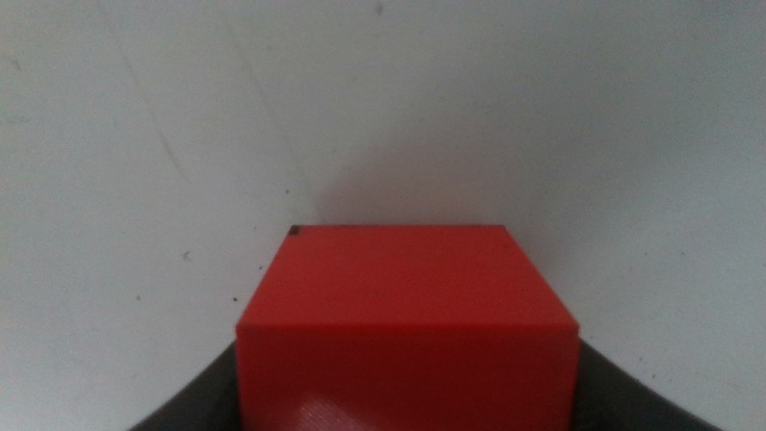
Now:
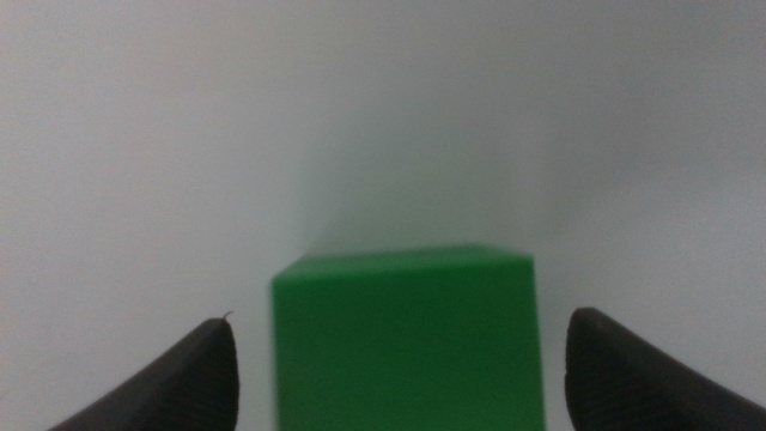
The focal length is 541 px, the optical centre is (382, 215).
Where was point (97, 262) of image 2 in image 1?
out of view
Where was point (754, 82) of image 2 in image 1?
out of view
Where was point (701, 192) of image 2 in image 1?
out of view
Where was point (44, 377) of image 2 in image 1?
out of view
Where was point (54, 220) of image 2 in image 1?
out of view
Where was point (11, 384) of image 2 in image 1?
out of view
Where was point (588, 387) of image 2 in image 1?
on the gripper
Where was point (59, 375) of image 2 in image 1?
out of view
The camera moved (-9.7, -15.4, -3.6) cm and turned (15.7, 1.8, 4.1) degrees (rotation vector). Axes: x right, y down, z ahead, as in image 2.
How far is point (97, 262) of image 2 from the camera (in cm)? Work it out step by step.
Match in image 1: out of view, so can't triangulate
Estimated depth ≈ 15.8 cm
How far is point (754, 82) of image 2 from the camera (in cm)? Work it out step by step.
Match in image 1: out of view, so can't triangulate
Estimated depth ≈ 17.4 cm
